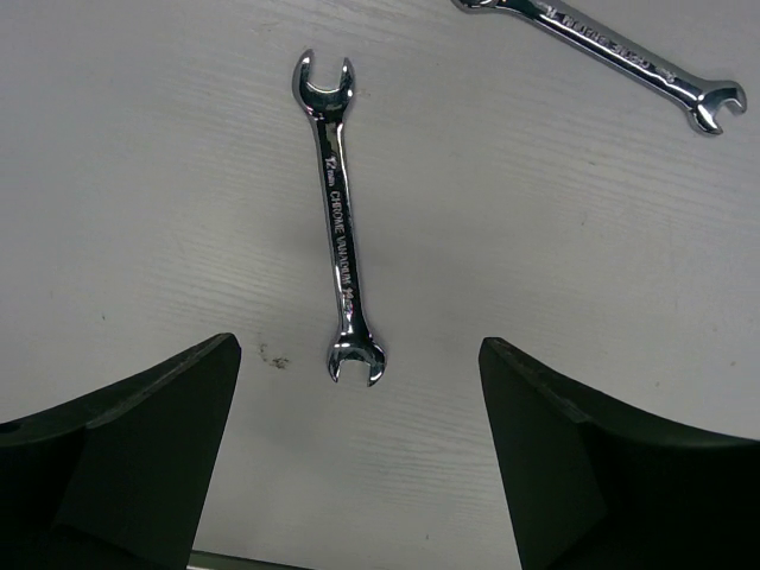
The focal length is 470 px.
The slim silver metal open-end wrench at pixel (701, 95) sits 6.9 in from the gripper's fingertips.
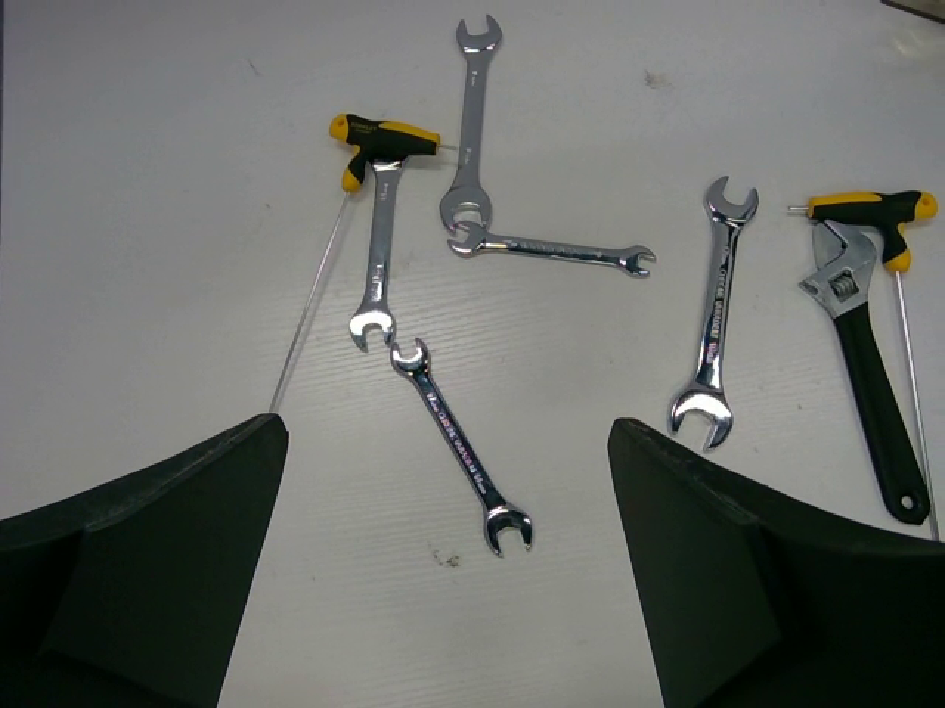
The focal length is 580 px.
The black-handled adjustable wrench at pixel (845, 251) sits 13.5 in from the gripper's fingertips.
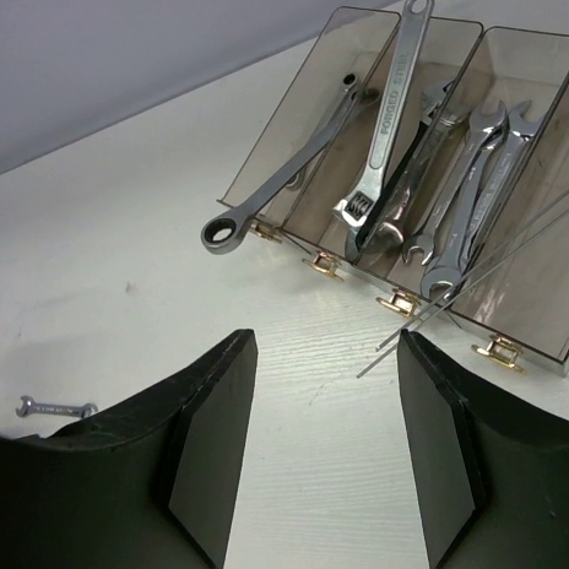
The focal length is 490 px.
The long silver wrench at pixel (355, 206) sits 11.4 in from the gripper's fingertips.
